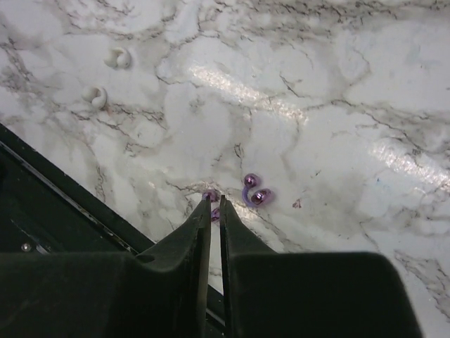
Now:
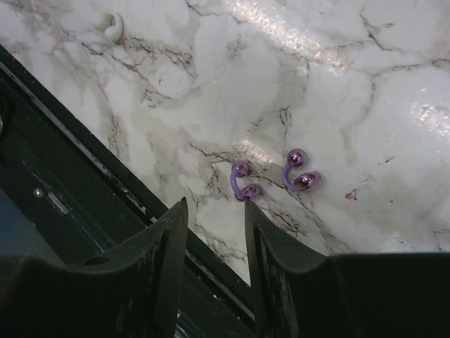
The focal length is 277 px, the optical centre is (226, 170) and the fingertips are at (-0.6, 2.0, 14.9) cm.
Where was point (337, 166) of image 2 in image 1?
[282, 183]
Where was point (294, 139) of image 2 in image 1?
[247, 167]
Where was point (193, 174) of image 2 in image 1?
[171, 207]
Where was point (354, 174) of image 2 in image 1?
[295, 187]
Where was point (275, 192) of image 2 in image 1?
[239, 211]
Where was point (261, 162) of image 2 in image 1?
[225, 188]
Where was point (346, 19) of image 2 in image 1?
[271, 79]
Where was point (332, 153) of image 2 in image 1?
[277, 173]
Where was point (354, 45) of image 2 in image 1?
[279, 95]
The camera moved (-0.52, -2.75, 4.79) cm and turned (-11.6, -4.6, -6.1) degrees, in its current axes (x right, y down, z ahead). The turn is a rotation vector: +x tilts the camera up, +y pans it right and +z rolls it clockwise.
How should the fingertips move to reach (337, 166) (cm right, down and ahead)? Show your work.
Same point in image 1: (282, 183)
Lens distortion: small
With the camera's turn undone = (282, 183) rotated by (11.6, 4.6, 6.1) degrees = (308, 134)
Parallax in y = 134 - 166 = -32 px
Pixels from centre = 134 - 170 = -36 px
Depth = (focal length * move down - pixels from centre * move ahead) / parallax = (277 * (-2.75) - (-36) * 4.79) / (-32) = (-761.75 - (-172.44)) / (-32) = -589.31 / (-32) = 18.4 cm
Right of the camera = (x - centre x) * depth / focal length = (337 - 226) * 18.4 / 277 = 7.4 cm
Down from the camera = (y - centre y) * depth / focal length = (166 - 170) * 18.4 / 277 = -0.3 cm
Offset = (right, down, depth) - fingertips = (7.4, -0.3, 18.4) - (-0.6, 2.0, 14.9) = (8.0, -2.3, 3.5) cm
If I closed now, would that point be between the fingertips? no
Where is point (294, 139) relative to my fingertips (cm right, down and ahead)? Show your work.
Same point in image 1: (247, 167)
Lens distortion: small
With the camera's turn undone = (247, 167) rotated by (11.6, 4.6, 6.1) degrees = (274, 113)
Parallax in y = 113 - 139 = -26 px
Pixels from centre = 113 - 170 = -57 px
Depth = (focal length * move down - pixels from centre * move ahead) / parallax = (277 * (-2.75) - (-57) * 4.79) / (-26) = (-761.75 - (-273.03)) / (-26) = -488.72 / (-26) = 18.8 cm
Right of the camera = (x - centre x) * depth / focal length = (294 - 226) * 18.8 / 277 = 4.6 cm
Down from the camera = (y - centre y) * depth / focal length = (139 - 170) * 18.8 / 277 = -2.1 cm
Offset = (right, down, depth) - fingertips = (4.6, -2.1, 18.8) - (-0.6, 2.0, 14.9) = (5.2, -4.1, 3.9) cm
If I closed now, would that point be between the fingertips? no
